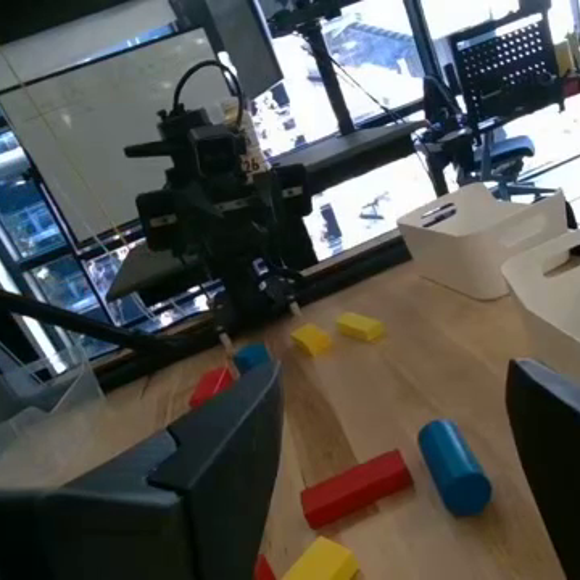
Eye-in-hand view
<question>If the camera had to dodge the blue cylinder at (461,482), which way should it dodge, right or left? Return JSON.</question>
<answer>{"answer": "left"}</answer>
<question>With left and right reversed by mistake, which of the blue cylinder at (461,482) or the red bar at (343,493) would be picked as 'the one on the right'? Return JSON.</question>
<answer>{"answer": "the red bar"}</answer>
